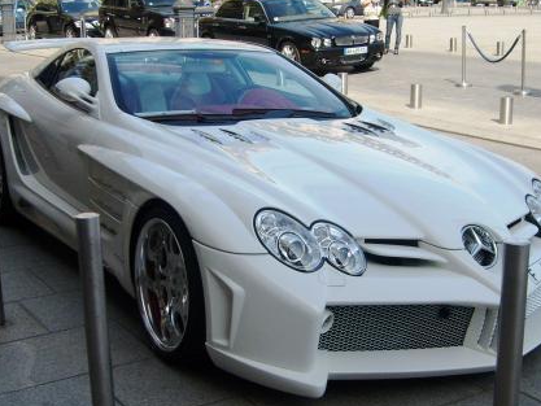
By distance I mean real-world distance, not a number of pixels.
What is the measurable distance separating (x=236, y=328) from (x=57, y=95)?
8.57ft

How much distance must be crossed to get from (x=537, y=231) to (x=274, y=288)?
4.60 ft

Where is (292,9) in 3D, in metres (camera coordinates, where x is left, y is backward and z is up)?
(-0.47, -19.13, 4.07)

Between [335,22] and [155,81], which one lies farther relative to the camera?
[335,22]

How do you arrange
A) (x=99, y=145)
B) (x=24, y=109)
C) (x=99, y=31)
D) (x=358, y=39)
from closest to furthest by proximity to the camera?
(x=99, y=145)
(x=24, y=109)
(x=358, y=39)
(x=99, y=31)

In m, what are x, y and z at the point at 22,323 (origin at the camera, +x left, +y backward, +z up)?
(1.26, -4.64, -0.61)

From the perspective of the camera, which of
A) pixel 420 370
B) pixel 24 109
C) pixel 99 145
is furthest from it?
pixel 24 109

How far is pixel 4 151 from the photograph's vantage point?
20.0 feet

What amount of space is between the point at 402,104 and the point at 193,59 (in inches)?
334

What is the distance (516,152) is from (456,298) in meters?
6.27

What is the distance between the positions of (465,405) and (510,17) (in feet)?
151

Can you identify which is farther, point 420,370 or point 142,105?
point 142,105

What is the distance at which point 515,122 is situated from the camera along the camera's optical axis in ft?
37.5

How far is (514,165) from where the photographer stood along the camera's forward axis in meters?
4.80

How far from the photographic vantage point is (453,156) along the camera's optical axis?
466 centimetres

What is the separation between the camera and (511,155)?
928 cm

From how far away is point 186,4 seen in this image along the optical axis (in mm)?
19263

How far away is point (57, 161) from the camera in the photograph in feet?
17.4

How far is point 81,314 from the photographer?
15.5 ft

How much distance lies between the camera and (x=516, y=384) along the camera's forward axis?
2880mm

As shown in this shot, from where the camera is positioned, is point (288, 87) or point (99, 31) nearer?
point (288, 87)

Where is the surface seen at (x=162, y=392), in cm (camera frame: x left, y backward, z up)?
(45, -380, -79)

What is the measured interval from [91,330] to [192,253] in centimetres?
66
